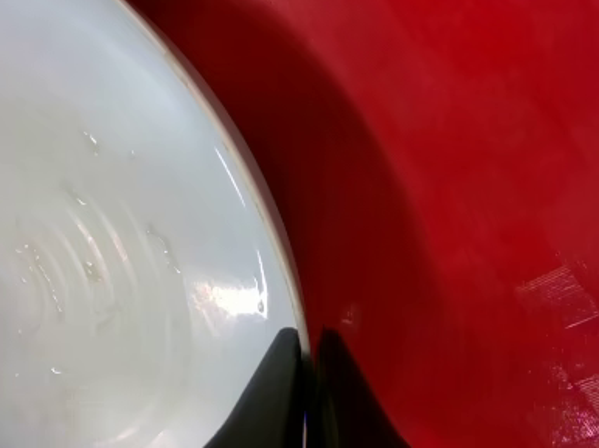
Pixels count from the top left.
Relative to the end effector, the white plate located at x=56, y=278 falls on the left.
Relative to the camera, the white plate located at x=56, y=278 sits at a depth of 0.12 meters.
